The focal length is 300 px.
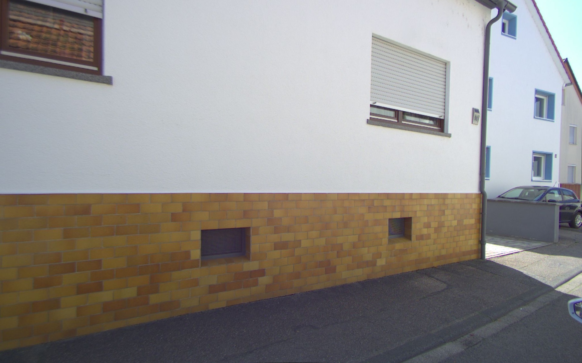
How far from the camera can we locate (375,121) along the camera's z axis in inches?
178

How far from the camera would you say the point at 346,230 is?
4.23m

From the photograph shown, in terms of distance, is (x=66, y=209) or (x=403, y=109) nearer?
(x=66, y=209)

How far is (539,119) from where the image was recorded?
14.5 meters

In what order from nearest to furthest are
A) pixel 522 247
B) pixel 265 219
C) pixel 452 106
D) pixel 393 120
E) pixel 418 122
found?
1. pixel 265 219
2. pixel 393 120
3. pixel 418 122
4. pixel 452 106
5. pixel 522 247

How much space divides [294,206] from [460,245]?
3.85 metres

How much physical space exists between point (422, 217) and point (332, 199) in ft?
6.59

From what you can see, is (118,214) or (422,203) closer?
(118,214)

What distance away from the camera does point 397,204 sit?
191 inches

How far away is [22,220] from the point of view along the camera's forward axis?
247cm

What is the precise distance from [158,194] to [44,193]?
905mm

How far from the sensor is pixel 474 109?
18.7ft

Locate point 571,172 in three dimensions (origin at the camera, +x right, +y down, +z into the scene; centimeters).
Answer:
(2162, -81, 2317)

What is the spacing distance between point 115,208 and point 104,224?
0.17 m

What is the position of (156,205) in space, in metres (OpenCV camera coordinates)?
(-1.38, 0.21, 3.01)

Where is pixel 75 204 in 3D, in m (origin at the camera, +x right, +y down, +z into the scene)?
(-1.93, 0.17, 2.65)

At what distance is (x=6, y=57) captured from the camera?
2493 millimetres

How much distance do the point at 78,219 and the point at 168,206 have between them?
75 centimetres

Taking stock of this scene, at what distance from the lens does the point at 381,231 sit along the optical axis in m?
4.68

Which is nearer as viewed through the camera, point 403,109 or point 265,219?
point 265,219

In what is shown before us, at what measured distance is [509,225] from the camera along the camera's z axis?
29.8 feet

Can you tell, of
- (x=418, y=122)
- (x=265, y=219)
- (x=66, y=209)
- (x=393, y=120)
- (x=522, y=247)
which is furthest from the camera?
(x=522, y=247)

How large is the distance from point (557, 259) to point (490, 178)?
7.57 metres
